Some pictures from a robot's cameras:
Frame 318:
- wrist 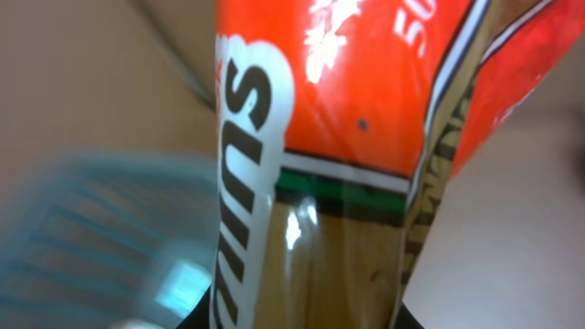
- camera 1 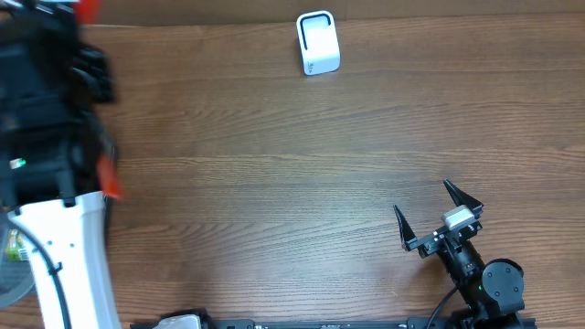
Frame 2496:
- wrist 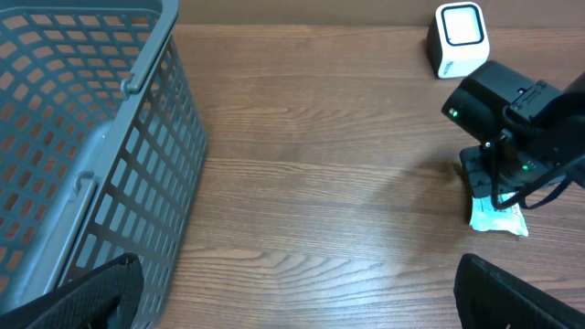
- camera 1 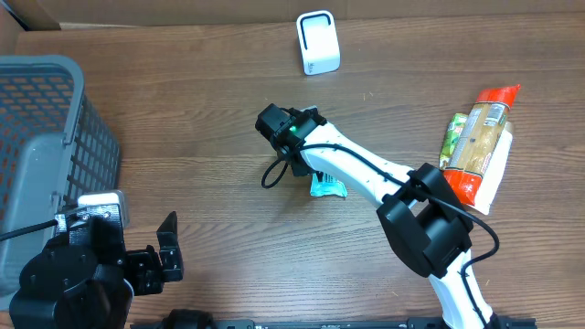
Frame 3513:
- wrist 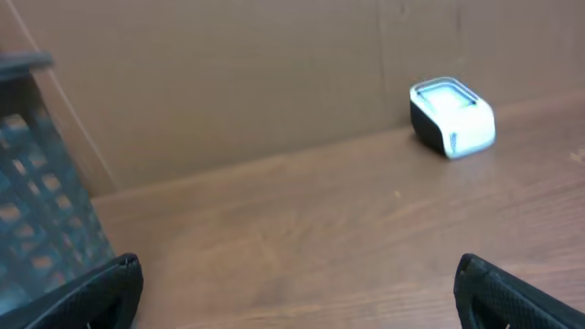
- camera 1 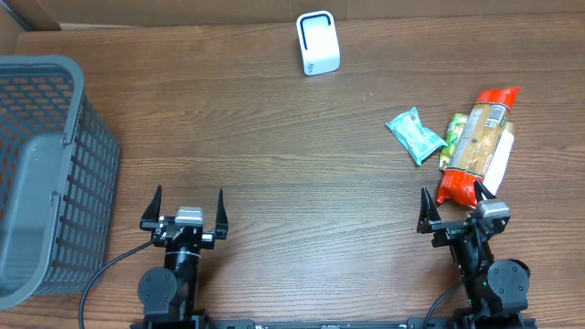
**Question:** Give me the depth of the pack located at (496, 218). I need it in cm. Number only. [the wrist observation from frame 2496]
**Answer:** 44.7

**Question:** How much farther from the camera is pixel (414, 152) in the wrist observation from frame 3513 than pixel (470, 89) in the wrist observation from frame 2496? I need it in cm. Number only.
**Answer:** 21.6

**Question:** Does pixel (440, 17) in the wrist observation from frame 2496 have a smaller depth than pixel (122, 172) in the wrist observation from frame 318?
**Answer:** No.

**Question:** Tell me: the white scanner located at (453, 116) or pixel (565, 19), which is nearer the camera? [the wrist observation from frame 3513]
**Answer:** white scanner located at (453, 116)

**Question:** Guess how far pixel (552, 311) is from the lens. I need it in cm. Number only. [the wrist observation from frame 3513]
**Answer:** 6.1

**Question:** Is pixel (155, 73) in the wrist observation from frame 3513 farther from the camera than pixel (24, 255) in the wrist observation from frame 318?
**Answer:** Yes.

